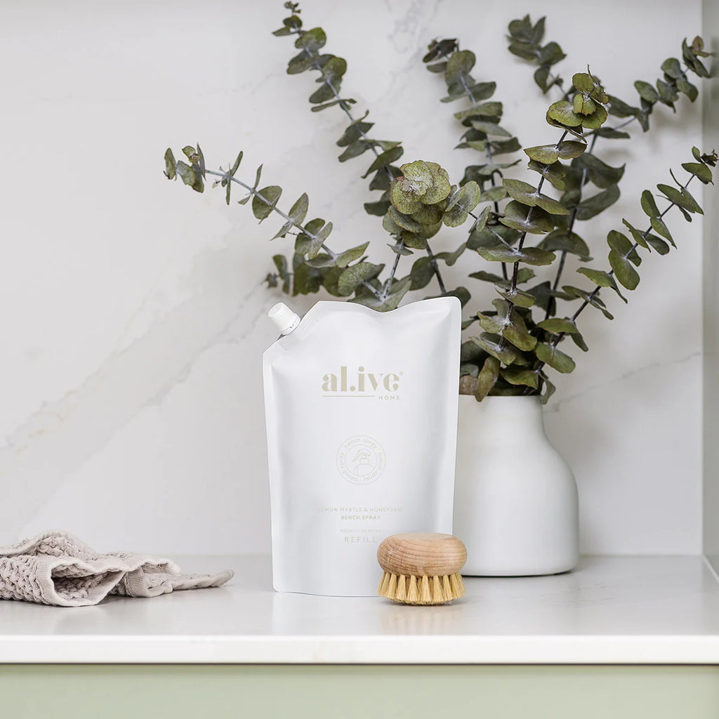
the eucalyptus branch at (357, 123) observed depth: 131.8 cm
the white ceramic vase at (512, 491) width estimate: 11.5 cm
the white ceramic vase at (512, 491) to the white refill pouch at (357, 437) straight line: 17.7 cm
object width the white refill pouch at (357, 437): 17.1 cm
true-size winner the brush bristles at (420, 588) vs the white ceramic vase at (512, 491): The white ceramic vase
